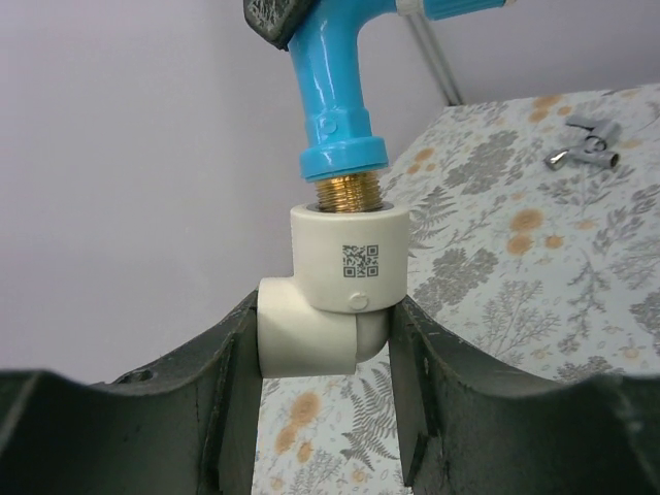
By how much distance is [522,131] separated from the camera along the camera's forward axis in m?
0.643

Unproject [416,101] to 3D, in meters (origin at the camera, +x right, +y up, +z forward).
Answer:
(0.166, 0.305, 0.835)

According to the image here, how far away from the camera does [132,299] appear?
1.973 ft

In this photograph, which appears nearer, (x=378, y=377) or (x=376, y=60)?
(x=378, y=377)

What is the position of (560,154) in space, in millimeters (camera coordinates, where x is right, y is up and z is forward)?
(298, 126, 533)

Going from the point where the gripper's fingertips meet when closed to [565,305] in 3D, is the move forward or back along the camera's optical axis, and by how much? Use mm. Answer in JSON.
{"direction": "forward", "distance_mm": 255}

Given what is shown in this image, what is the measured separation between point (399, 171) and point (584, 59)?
13.50 inches

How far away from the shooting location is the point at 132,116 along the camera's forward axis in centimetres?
55.7

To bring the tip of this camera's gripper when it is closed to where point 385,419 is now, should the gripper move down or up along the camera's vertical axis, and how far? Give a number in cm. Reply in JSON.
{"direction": "down", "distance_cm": 16.4}

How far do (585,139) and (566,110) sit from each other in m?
0.118

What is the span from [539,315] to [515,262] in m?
0.082

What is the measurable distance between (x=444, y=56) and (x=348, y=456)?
2.481 feet

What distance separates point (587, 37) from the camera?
0.609 metres

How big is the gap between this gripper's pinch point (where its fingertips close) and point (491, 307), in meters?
0.354

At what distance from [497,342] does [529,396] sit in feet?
1.351

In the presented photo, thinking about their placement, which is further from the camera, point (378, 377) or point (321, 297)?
point (378, 377)

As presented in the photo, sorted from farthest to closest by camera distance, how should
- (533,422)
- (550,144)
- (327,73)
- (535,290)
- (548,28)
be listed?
(548,28)
(550,144)
(535,290)
(327,73)
(533,422)

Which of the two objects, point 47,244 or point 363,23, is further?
point 47,244

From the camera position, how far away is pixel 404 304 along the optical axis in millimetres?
126

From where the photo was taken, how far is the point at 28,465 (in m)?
0.034

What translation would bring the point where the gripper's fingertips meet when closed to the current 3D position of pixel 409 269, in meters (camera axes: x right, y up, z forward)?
(0.106, -0.010, 0.422)

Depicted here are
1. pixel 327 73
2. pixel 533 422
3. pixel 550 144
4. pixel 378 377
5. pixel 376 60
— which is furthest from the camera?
pixel 376 60

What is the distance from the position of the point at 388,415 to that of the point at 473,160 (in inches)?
17.11

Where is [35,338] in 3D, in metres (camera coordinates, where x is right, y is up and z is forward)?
(-0.408, -0.122, 0.542)

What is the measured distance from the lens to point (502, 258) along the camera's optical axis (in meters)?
0.490

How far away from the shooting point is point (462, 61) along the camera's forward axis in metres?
0.798

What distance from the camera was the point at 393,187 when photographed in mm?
750
